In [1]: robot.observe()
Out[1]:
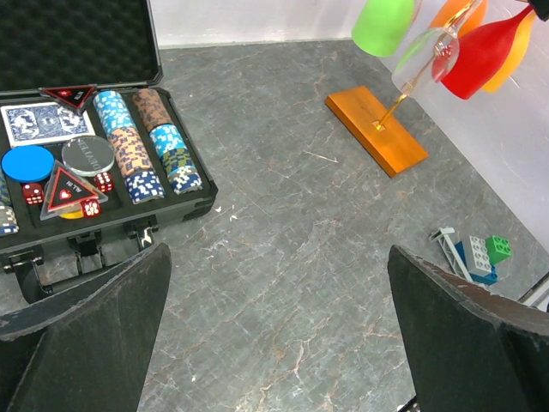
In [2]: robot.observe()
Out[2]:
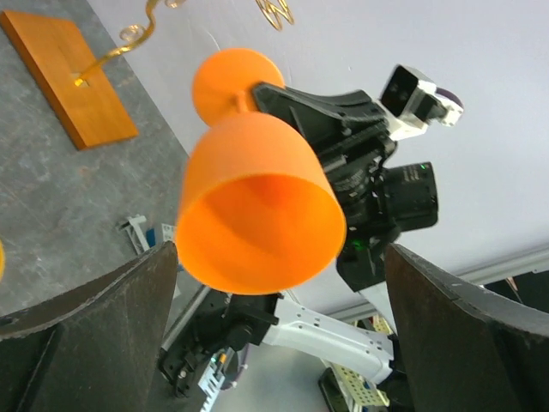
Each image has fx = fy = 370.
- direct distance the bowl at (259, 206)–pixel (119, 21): 71.3 centimeters
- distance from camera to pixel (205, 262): 18.7 centimeters
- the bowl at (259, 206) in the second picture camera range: 21.2 centimeters
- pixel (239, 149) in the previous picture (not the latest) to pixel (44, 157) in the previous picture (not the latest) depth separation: 18.6 centimeters
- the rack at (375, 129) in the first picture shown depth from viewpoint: 73.9 centimeters
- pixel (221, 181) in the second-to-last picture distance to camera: 57.2 centimeters
